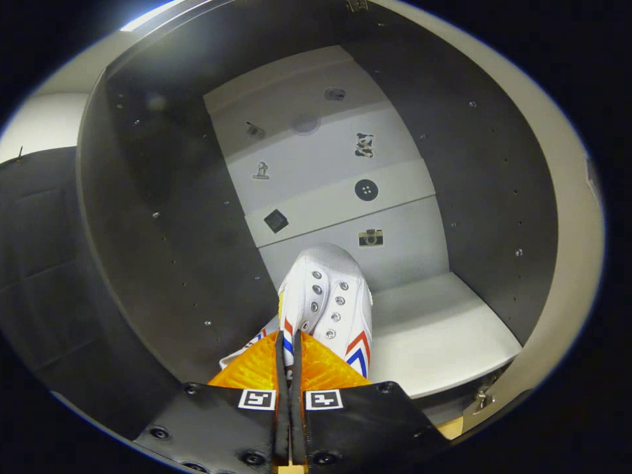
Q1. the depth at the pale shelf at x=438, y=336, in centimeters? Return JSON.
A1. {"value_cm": 19.7}

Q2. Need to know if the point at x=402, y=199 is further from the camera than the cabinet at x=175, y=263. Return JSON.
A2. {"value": true}

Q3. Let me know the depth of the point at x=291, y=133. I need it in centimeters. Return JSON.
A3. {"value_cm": 33.8}

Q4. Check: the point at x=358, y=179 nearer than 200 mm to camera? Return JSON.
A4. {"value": false}

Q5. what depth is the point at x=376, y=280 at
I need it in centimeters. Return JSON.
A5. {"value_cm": 36.3}

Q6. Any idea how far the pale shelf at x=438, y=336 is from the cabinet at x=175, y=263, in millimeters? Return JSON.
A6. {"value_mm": 312}

